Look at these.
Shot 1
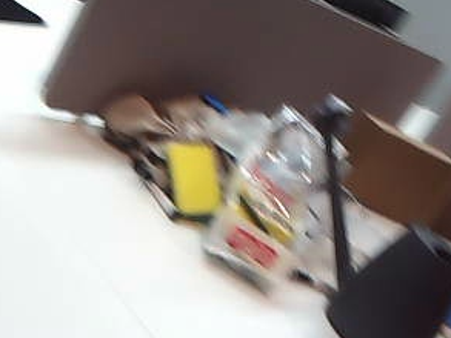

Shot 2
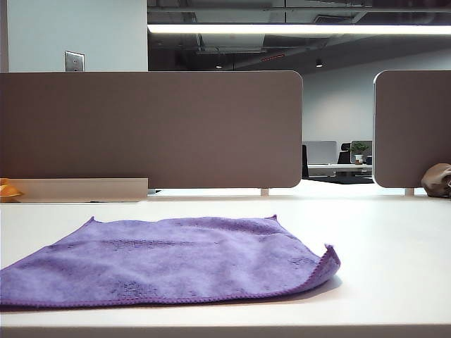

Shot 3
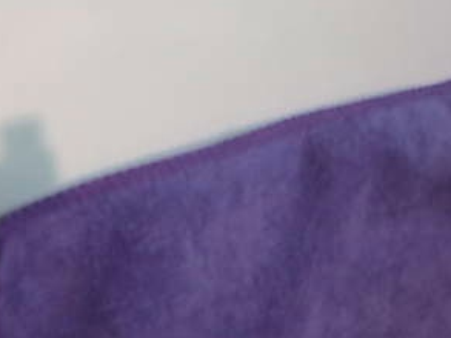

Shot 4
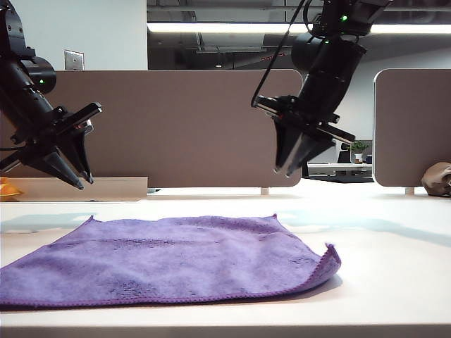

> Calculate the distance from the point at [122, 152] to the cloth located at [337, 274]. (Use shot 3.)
0.081 m
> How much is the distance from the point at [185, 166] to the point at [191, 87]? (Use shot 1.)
0.212 m
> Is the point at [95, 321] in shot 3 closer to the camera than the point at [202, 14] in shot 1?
yes
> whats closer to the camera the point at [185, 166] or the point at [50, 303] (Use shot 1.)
the point at [50, 303]
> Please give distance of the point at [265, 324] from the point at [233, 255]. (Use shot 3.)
0.026 m
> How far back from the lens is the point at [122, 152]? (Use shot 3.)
0.170 m
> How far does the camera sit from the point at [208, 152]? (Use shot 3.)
0.180 m
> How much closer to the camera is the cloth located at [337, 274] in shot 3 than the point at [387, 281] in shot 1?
0.749 m
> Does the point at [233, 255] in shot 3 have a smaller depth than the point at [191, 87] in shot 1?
yes
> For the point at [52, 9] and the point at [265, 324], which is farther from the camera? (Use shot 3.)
the point at [265, 324]
